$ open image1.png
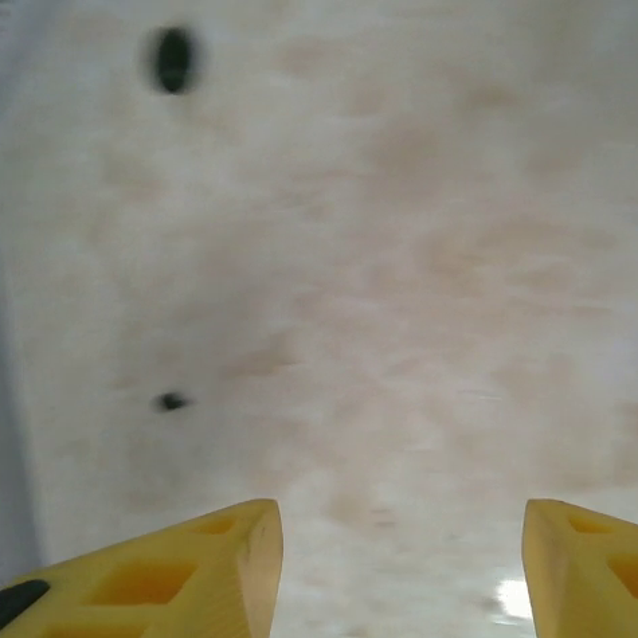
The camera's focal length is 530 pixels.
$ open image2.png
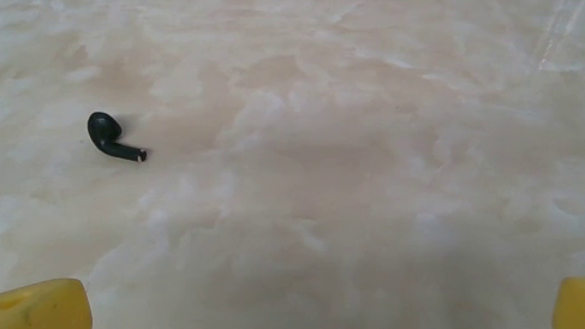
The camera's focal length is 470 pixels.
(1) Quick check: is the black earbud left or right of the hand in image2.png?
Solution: left
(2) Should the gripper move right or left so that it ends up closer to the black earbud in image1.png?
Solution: left
